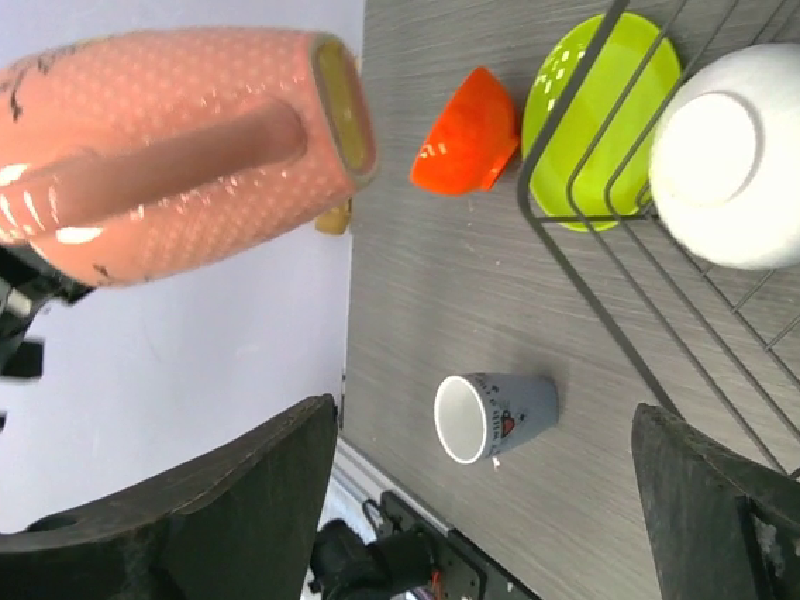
Moving sideways, through which edge could the white bowl at column 772, row 130 leave the frame after the shorter trip: right or left?
Answer: right
Measured horizontally, which side edge of the photo is a shorter distance from the pink mug: left or right?
Answer: left
Which side of the image centre is crowded by the pink mug, right or left?
Answer: left
